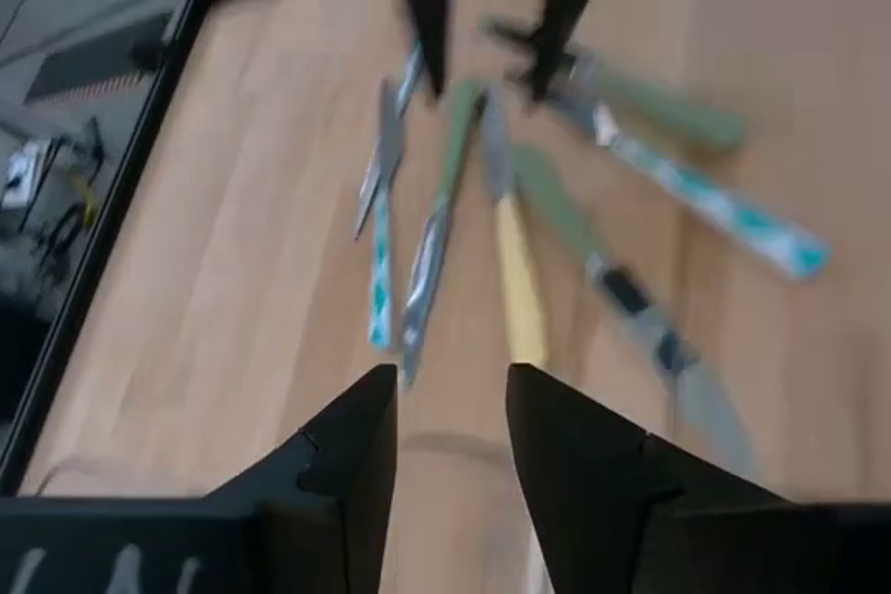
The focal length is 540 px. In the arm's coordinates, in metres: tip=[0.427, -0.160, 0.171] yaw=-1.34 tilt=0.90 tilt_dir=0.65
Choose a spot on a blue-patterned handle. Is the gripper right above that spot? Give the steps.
Blue-patterned handle: pixel (784, 245)
Spot straight below the gripper: (595, 488)
Offset right in the image ~ 0.099 m
Offset up in the image ~ 0.099 m
Image right, in the arm's axes = (cos(yaw), sin(yaw)) = (cos(-1.34), sin(-1.34)) = (0.229, -0.973)
Image up, in the arm's axes = (-sin(yaw), cos(yaw)) = (0.973, 0.229)
Move = offset right * image right + offset up * image up = 0.099 * (0.229, -0.973) + 0.099 * (0.973, 0.229) = (0.119, -0.074) m
New position = tip + move = (0.427, -0.160) + (0.119, -0.074) = (0.546, -0.234) m
Distance to move = sqrt(0.119**2 + (-0.074)**2) = 0.140 m
Lined up (within 0.02 m)? 0.140 >= 0.02, so no
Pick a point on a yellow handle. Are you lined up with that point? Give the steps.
Yellow handle: pixel (523, 311)
Spot straight below the gripper: (595, 488)
Offset right in the image ~ -0.025 m
Offset up in the image ~ 0.095 m
Image right, in the arm's axes = (cos(yaw), sin(yaw)) = (cos(-1.34), sin(-1.34)) = (0.229, -0.973)
Image up, in the arm's axes = (-sin(yaw), cos(yaw)) = (0.973, 0.229)
Move = offset right * image right + offset up * image up = -0.025 * (0.229, -0.973) + 0.095 * (0.973, 0.229) = (0.087, 0.046) m
New position = tip + move = (0.427, -0.160) + (0.087, 0.046) = (0.514, -0.114) m
Distance to move = sqrt(0.087**2 + 0.046**2) = 0.098 m
Lined up (within 0.02 m)? 0.098 >= 0.02, so no
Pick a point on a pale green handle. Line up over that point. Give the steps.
Pale green handle: pixel (703, 124)
Spot straight below the gripper: (595, 488)
Offset right in the image ~ 0.083 m
Offset up in the image ~ 0.180 m
Image right, in the arm's axes = (cos(yaw), sin(yaw)) = (cos(-1.34), sin(-1.34)) = (0.229, -0.973)
Image up, in the arm's axes = (-sin(yaw), cos(yaw)) = (0.973, 0.229)
Move = offset right * image right + offset up * image up = 0.083 * (0.229, -0.973) + 0.180 * (0.973, 0.229) = (0.194, -0.040) m
New position = tip + move = (0.427, -0.160) + (0.194, -0.040) = (0.621, -0.200) m
Distance to move = sqrt(0.194**2 + (-0.040)**2) = 0.198 m
Lined up before moving (within 0.02 m)? 0.198 >= 0.02, so no
